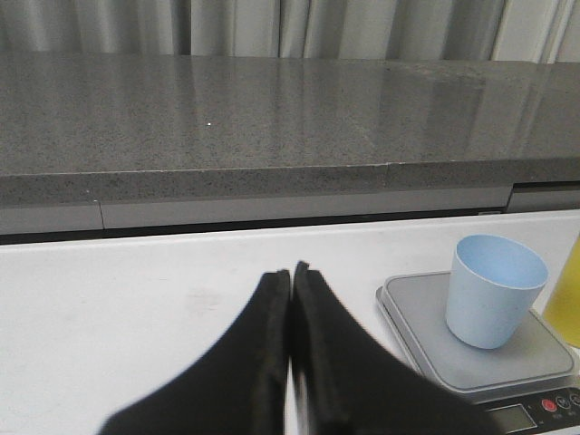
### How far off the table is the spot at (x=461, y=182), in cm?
6.1

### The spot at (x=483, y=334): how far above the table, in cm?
6.2

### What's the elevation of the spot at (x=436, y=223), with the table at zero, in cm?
0.0

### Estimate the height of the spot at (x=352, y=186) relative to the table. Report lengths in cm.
6.3

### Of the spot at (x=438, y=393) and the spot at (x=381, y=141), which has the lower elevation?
spot at (x=381, y=141)

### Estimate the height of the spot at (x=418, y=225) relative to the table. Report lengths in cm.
0.0

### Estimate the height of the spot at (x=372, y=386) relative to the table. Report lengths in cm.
28.9

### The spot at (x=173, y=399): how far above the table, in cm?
28.9

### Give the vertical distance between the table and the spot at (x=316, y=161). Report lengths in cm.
9.5

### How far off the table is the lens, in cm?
34.6

